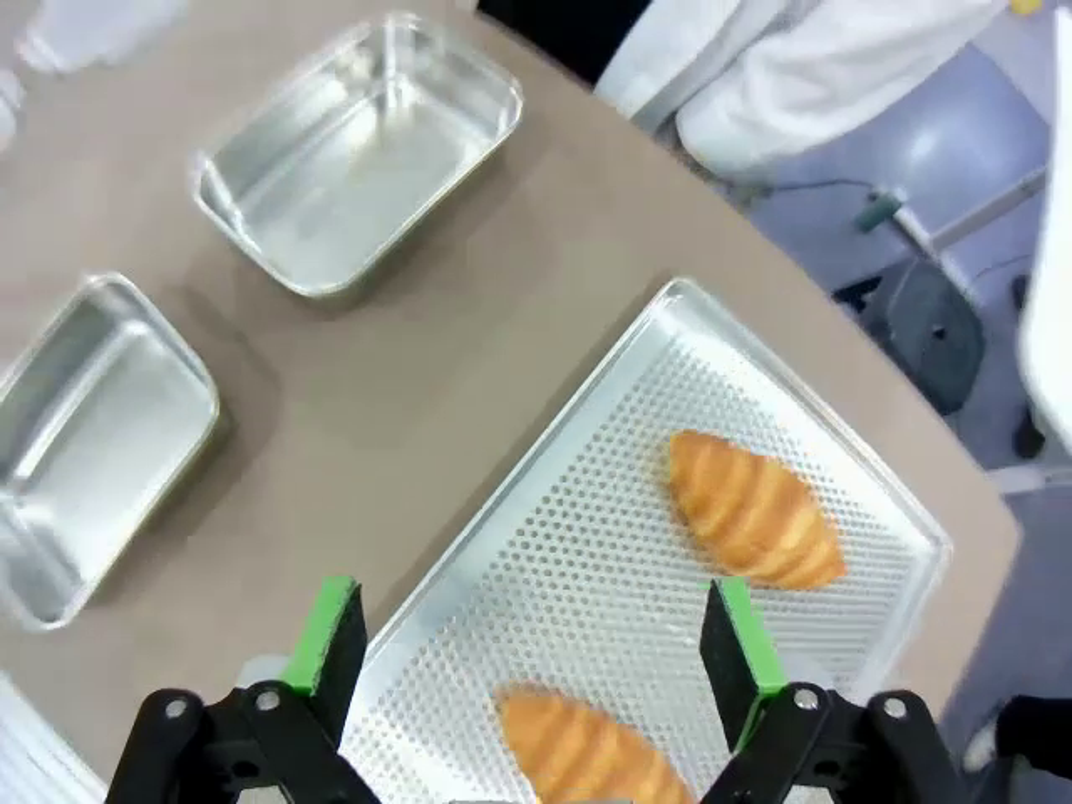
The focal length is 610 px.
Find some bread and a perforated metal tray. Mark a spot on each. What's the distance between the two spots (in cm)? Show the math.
Bread: at (749, 511), depth ≈ 33.0 cm
Perforated metal tray: at (572, 590), depth ≈ 34.9 cm
Gap across the image ≈ 11.2 cm
Depth gap = 34.9 − 33.0 = 1.9 cm
Total distance = √(gap across the image² + depth gap²) = √(11.2² + 1.9²) = 11.4 cm
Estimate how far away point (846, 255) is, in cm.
156.8
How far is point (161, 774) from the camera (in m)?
0.069
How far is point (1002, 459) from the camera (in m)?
1.512
